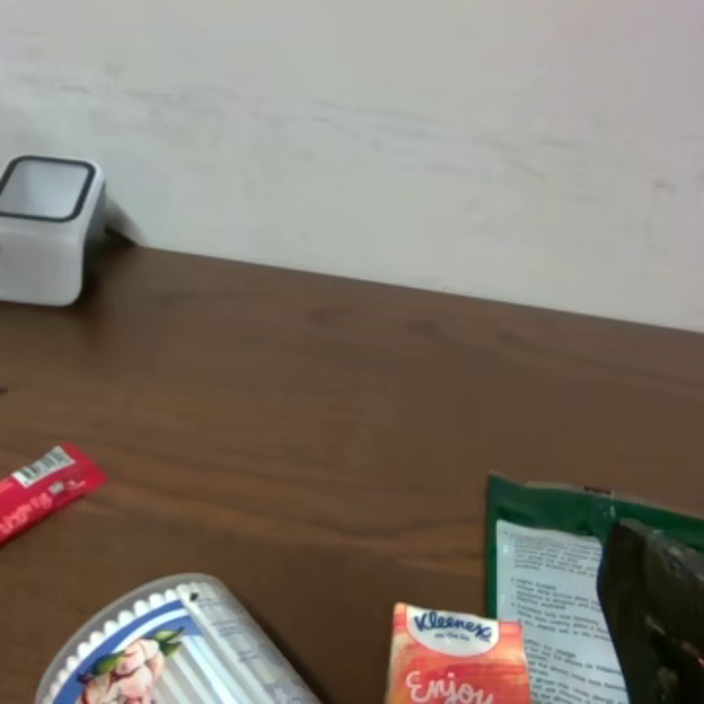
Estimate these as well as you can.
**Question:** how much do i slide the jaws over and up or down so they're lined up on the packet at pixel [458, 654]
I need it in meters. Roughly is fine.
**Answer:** 0.07 m to the right; 0.13 m down.

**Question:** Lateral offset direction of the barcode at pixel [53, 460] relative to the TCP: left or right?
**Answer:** Left.

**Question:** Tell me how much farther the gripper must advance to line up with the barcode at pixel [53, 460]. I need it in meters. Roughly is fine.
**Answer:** ~0.21 m.

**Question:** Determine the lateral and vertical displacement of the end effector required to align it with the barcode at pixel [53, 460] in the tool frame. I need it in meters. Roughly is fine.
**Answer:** 0.12 m to the left; 0.12 m down.

